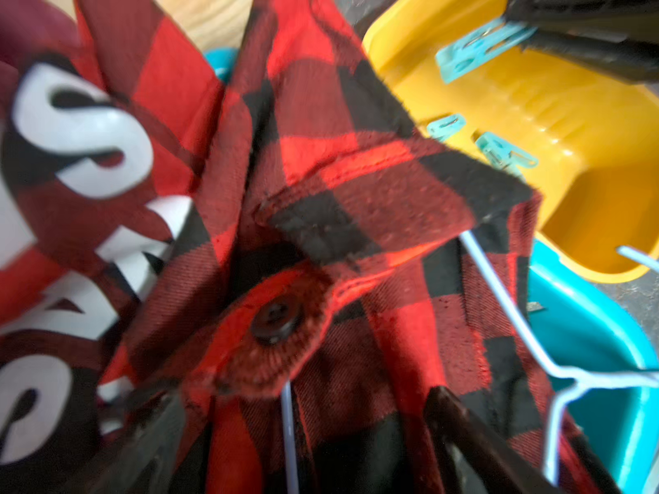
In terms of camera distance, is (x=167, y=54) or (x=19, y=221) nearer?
(x=19, y=221)

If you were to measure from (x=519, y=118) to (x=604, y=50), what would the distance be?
0.13 metres

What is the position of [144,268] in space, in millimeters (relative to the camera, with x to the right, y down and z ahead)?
(-61, 7, 86)

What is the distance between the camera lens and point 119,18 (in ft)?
0.29

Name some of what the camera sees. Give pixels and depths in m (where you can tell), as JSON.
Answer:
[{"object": "yellow tray", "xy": [618, 142], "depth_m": 0.261}, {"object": "red-and-black plaid shirt", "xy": [340, 170], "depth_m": 0.104}, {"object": "teal mesh basket", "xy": [615, 424]}, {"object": "pale wire hanger", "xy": [511, 303]}]

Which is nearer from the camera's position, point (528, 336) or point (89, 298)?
point (89, 298)

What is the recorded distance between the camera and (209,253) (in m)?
0.09

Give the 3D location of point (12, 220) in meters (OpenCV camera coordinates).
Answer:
(-0.078, -0.006, 0.061)

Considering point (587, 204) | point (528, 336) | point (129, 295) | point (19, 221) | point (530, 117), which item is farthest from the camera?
point (530, 117)

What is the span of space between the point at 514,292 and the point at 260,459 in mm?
123

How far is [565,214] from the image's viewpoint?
0.27 metres

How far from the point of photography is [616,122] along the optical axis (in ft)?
0.83

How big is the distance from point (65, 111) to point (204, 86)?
0.198ft

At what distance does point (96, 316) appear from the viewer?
8.2cm

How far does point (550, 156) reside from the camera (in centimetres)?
28.7

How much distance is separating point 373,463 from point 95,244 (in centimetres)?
11.6

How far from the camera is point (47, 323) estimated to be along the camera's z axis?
0.245 ft

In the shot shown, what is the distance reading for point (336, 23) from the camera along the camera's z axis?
138mm
